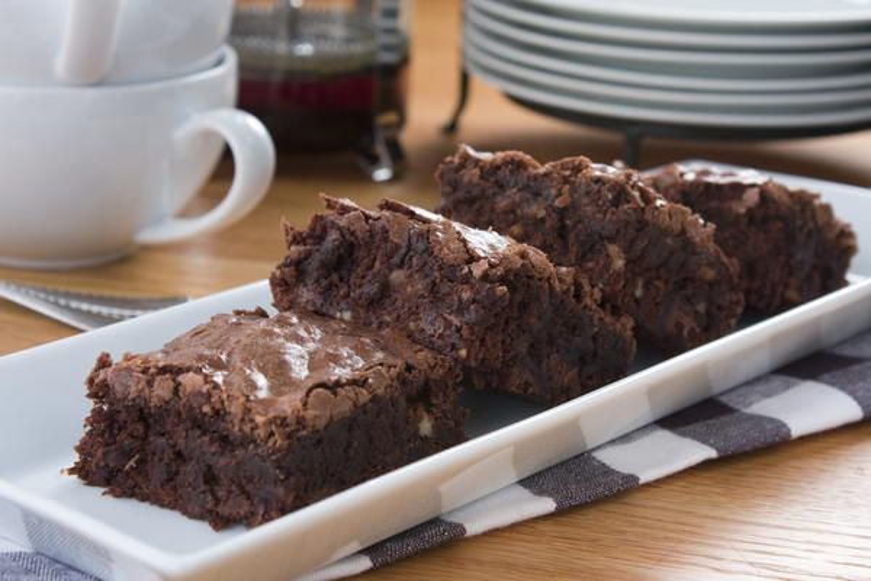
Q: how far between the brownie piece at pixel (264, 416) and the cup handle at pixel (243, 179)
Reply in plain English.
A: I'd say 18cm.
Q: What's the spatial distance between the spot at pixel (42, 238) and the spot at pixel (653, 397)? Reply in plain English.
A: Approximately 19cm.
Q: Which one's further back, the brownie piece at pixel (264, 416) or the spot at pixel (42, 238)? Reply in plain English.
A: I think the spot at pixel (42, 238).
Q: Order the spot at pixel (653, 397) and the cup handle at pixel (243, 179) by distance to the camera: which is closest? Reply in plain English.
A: The closer one is the spot at pixel (653, 397).
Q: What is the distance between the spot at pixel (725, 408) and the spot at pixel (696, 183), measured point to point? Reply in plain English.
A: roughly 8cm
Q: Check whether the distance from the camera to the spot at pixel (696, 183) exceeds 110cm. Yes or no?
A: No.
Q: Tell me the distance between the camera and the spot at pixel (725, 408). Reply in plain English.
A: Its depth is about 56cm.
